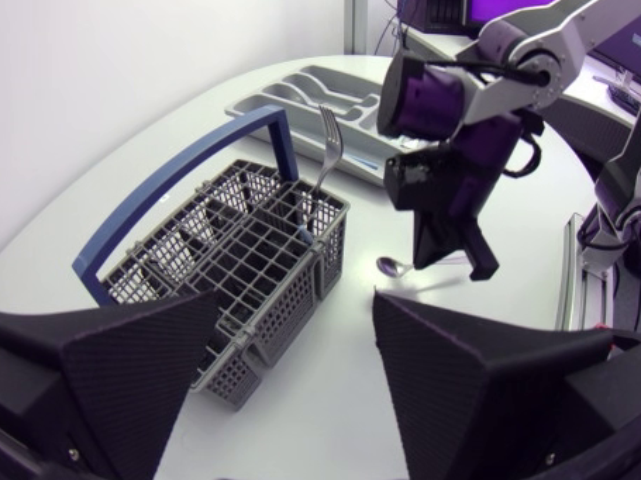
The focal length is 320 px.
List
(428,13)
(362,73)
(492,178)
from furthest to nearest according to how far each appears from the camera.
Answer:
(428,13) → (362,73) → (492,178)

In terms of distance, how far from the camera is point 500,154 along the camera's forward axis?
0.22 m

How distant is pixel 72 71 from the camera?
1.400 feet

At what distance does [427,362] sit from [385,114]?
0.21 meters

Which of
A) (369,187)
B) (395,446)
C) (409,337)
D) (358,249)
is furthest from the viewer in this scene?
(369,187)

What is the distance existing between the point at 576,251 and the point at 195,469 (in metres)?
0.55

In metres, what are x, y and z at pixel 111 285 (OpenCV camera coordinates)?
(-0.190, 0.045, 0.247)

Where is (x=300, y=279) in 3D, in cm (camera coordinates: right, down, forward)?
(-1.7, 3.5, 28.3)

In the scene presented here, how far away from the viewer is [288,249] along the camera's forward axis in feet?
0.95

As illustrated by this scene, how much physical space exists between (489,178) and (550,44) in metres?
0.13

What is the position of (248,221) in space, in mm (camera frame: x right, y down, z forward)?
(-67, -17, 291)

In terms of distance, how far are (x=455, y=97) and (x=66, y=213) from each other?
65.2 cm

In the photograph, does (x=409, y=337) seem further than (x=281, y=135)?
No

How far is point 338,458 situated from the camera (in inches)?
10.19

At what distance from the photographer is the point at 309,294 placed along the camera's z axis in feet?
1.04

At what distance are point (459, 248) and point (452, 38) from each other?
4.153 feet

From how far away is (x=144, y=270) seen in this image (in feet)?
0.86

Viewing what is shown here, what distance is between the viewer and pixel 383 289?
0.38m

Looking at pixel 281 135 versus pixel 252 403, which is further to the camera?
pixel 252 403

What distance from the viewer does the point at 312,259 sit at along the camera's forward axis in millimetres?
270

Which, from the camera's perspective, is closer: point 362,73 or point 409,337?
point 409,337

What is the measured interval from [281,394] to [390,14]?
5.555 ft

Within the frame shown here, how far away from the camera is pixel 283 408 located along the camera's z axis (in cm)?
29.2
